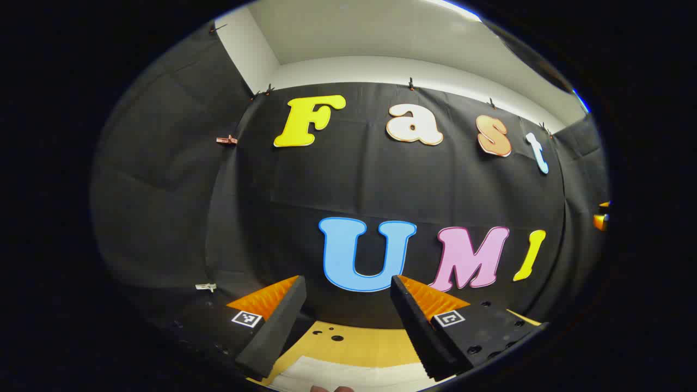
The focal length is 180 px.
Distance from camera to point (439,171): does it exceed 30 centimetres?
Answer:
Yes.
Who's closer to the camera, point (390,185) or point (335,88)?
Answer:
Point (390,185).
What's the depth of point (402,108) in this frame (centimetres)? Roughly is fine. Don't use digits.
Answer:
Sixty-six centimetres.
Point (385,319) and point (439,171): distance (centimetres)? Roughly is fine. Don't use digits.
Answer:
Seventy-three centimetres.
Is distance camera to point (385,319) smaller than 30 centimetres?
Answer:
No.
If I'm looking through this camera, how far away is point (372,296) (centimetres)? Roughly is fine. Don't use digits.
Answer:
Fifty-seven centimetres.
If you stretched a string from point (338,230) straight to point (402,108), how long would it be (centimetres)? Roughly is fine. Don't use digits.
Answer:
Sixty-five centimetres.
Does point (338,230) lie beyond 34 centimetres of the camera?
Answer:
Yes.
